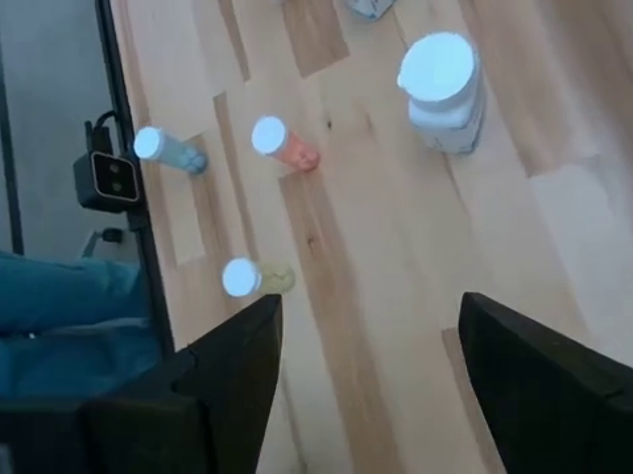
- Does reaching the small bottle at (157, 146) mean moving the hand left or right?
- left
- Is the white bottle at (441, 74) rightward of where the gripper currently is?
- yes
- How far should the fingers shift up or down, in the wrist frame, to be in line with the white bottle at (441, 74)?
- 0.059 metres up
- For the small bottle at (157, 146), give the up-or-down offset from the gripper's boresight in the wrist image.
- 0.007 metres up
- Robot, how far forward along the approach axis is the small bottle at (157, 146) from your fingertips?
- around 0.244 metres
